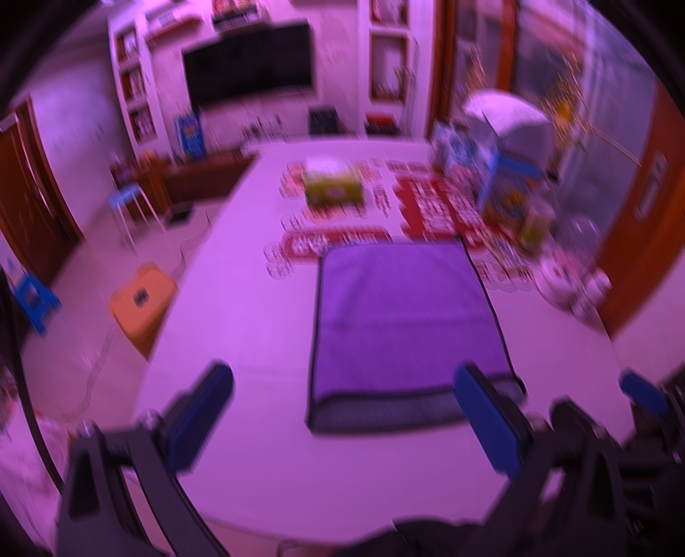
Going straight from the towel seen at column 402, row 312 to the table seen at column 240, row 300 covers 264 millimeters.
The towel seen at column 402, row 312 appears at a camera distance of 393 millimeters.
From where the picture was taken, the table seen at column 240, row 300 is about 419 millimeters away.
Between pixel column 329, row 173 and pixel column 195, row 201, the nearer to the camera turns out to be pixel column 329, row 173.
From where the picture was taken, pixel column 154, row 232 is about 1846 millimeters away.
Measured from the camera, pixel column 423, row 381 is 321 millimeters away.
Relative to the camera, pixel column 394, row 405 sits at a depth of 296 millimeters.
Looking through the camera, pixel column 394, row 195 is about 628 millimeters away.
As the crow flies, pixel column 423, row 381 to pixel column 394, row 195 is 473 millimeters.
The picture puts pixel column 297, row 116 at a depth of 1884 millimeters.
